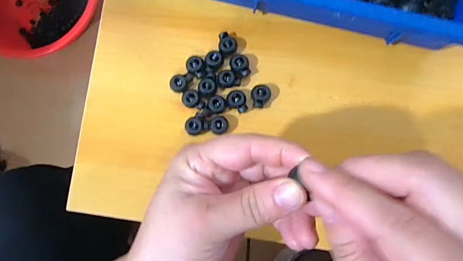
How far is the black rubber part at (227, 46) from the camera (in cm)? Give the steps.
Opposite edges: (226, 32), (226, 56)
Real size ≈ 2.4 cm
Size in pixels = 56 - 32 = 24 px
Focal length ≈ 330 px
Distance from the camera = focal length * real size / size in pixels = 330 * 2.4 / 24 = 33.0 cm
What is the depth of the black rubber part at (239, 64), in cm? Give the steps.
Opposite edges: (241, 54), (241, 78)
Real size ≈ 2.3 cm
Size in pixels = 78 - 54 = 24 px
Distance from the camera = focal length * real size / size in pixels = 330 * 2.3 / 24 = 31.6 cm
